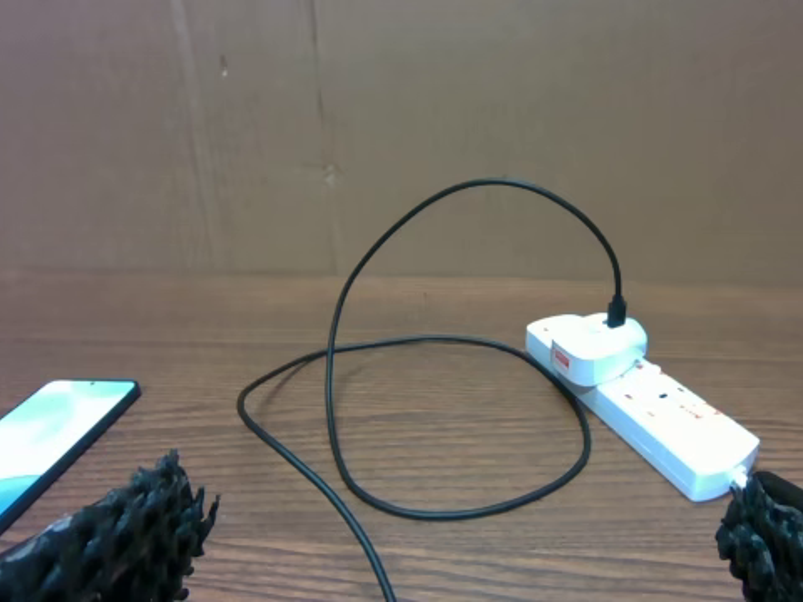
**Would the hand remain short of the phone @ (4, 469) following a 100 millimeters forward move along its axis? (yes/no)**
yes

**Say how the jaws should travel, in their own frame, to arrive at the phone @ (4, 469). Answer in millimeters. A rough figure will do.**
300 millimeters left, then 168 millimeters down, then 190 millimeters forward

